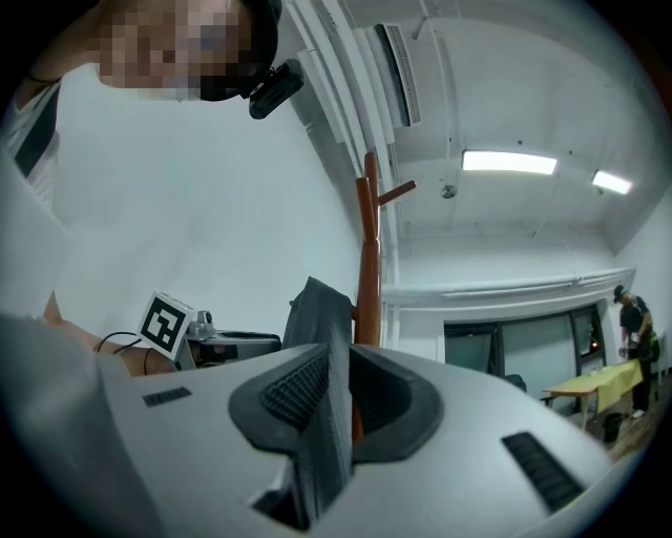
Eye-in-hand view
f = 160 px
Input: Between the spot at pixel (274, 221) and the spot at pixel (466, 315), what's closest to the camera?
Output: the spot at pixel (274, 221)
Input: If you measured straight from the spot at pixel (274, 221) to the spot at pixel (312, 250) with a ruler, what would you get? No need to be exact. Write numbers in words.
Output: thirty-seven centimetres
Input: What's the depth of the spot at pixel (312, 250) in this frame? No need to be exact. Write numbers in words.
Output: one hundred six centimetres
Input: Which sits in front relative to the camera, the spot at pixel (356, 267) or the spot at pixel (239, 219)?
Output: the spot at pixel (239, 219)
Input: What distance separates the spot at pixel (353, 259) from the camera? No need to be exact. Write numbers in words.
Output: one hundred eighty-nine centimetres
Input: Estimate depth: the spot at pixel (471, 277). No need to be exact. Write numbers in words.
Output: one hundred sixty-four centimetres
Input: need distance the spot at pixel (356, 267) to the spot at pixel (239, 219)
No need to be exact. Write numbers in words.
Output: one hundred sixty centimetres
